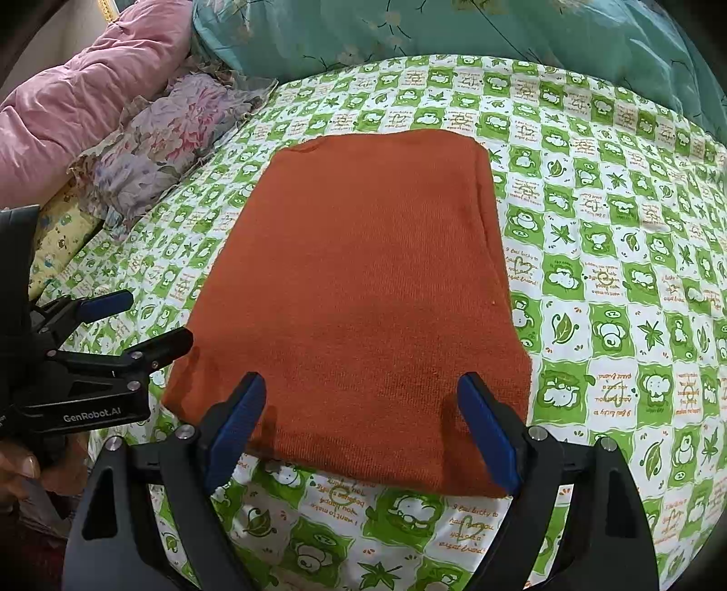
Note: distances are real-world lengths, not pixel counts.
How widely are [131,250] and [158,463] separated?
1.486 feet

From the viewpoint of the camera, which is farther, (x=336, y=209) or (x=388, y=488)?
(x=336, y=209)

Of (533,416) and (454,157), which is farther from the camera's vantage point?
(454,157)

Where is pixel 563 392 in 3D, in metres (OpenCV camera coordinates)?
(0.131, 0.058, 0.140)

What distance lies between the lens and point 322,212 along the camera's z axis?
212 millimetres

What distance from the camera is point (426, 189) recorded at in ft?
0.639

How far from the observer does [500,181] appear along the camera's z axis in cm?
23.7

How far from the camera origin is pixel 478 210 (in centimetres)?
17.2

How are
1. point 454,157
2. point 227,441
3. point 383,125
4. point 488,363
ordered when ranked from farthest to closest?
point 383,125 → point 454,157 → point 488,363 → point 227,441

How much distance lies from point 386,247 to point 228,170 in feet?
1.143

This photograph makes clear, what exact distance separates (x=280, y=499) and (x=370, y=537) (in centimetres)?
6.2

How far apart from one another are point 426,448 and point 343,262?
122mm

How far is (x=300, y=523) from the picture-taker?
0.132 meters

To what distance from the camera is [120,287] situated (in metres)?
0.304

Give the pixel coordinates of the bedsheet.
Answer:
(613, 254)

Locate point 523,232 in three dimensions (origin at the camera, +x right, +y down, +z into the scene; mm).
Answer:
(142, -60, 210)

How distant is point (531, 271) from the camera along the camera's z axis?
193mm

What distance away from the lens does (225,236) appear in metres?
0.290
